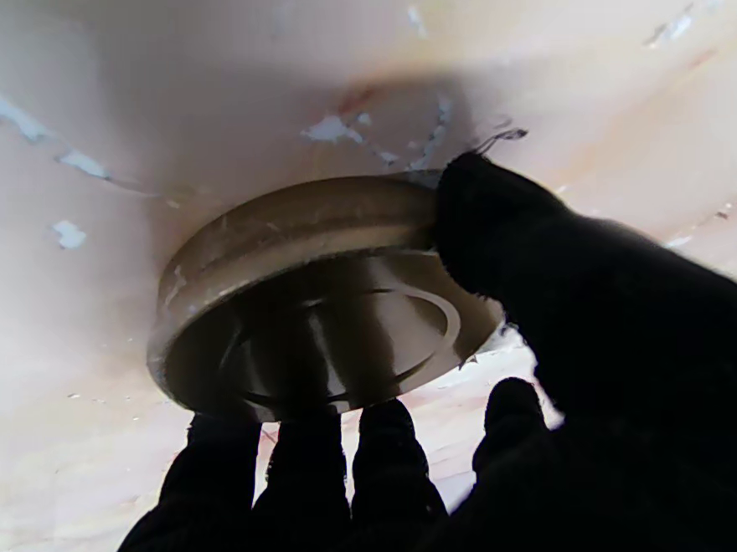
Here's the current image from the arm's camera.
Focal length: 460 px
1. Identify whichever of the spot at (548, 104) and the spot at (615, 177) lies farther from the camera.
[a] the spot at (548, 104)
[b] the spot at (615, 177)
b
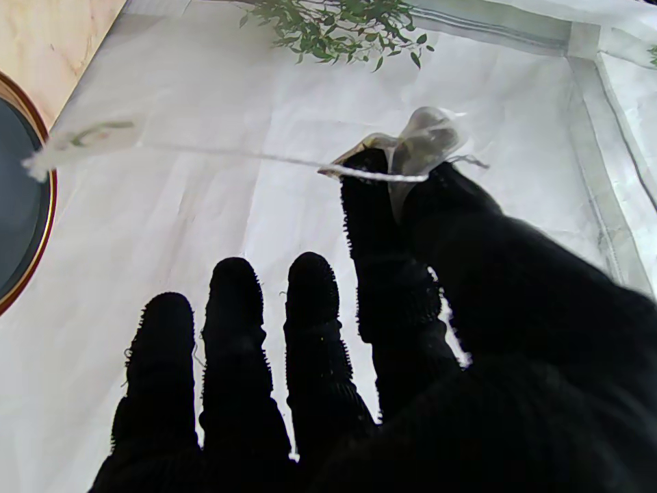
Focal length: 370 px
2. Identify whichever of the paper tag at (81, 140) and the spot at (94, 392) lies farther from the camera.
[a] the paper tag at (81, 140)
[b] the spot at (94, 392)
a
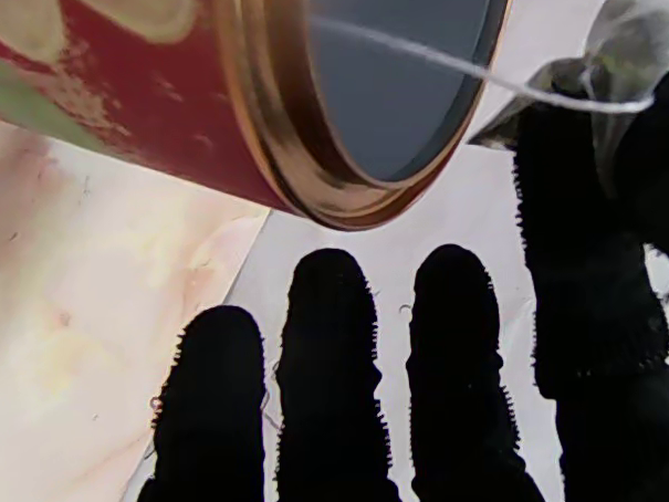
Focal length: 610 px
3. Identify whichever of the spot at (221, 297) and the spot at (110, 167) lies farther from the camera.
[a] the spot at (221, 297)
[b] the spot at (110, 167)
a
